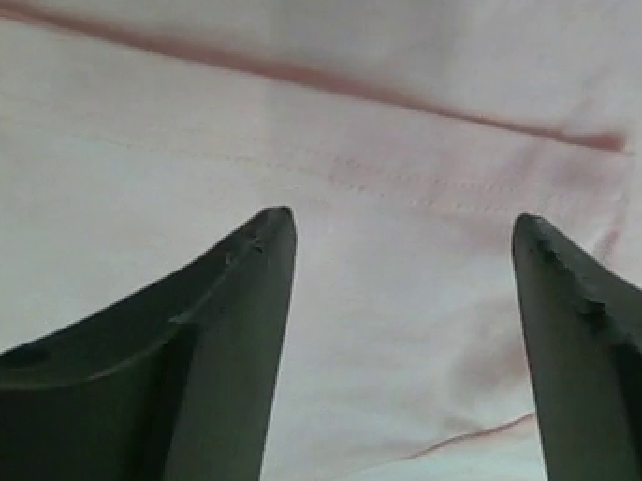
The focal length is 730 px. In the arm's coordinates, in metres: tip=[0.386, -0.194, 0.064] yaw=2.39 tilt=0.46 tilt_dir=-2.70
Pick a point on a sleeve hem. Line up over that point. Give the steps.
Sleeve hem: at (281, 120)
Going straight down, the gripper lands at: (371, 130)
Error right in the image ≈ -0.023 m
Error up in the image ≈ 0.004 m
Image right, in the arm's axes = (cos(yaw), sin(yaw)) = (cos(2.39), sin(2.39)) = (-0.731, 0.683)
Image up, in the arm's axes = (-sin(yaw), cos(yaw)) = (-0.683, -0.731)
Move = error right * image right + error up * image up = -0.023 * (-0.731, 0.683) + 0.004 * (-0.683, -0.731) = (0.014, -0.019) m
Goal = tip + move = (0.386, -0.194) + (0.014, -0.019) = (0.400, -0.213) m
Distance to move = sqrt(0.014^2 + (-0.019)^2) = 0.024 m
Lined up already (within 0.02 m)? 0.024 >= 0.02, so no
